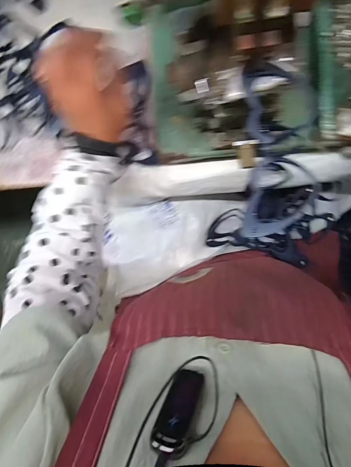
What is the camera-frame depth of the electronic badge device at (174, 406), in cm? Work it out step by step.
Edges: (191, 370), (162, 452)
Actual size parallel to the image plane ≈ 6.3 cm
Size in pixels = √((191 - 162)² + (452 - 370)²) = 87 px
Focal length ≈ 310 px
Depth = focal length × actual size / size in pixels = 310 × 6.3 / 87 = 22.4 cm
